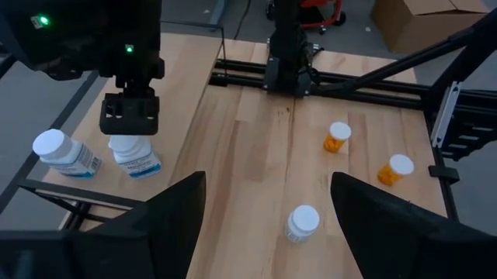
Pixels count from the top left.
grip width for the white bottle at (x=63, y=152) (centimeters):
4.9
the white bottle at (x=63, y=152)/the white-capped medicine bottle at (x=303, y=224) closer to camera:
white bottle
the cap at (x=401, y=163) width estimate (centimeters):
4.6
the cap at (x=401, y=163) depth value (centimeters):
50.0
